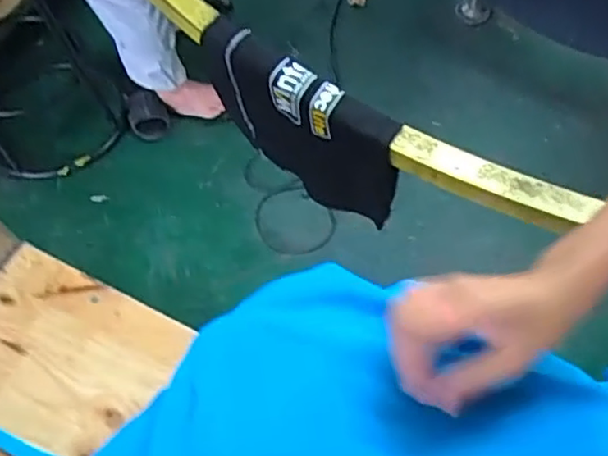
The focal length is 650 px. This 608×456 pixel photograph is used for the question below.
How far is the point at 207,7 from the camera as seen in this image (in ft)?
3.03

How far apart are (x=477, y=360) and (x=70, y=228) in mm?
1335

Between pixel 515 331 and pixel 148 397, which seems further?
pixel 148 397

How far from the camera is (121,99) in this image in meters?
1.68

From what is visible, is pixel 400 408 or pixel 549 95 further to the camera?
pixel 549 95

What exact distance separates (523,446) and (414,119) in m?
1.30

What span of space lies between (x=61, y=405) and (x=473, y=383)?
1.144 feet

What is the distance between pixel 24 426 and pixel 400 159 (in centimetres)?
50.2

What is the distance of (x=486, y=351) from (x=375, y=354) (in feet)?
0.28

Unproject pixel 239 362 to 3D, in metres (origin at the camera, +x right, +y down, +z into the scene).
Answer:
(-0.044, 0.093, 0.452)

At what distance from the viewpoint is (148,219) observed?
1552 mm

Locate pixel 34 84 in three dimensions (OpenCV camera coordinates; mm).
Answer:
(-655, -350, 1733)

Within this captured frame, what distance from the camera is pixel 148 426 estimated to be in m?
0.43

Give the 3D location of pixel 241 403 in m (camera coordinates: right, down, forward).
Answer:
(-0.041, 0.118, 0.436)

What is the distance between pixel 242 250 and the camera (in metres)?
1.57

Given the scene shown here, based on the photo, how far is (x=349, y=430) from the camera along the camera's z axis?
1.394ft

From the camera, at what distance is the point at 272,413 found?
0.43 meters

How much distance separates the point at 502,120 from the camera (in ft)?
5.42

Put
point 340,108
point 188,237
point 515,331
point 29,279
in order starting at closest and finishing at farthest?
point 515,331 → point 29,279 → point 340,108 → point 188,237

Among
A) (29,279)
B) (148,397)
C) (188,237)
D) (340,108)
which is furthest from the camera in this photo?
(188,237)

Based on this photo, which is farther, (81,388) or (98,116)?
(98,116)

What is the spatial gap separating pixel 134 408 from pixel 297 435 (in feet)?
0.60

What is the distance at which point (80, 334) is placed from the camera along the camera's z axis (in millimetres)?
587
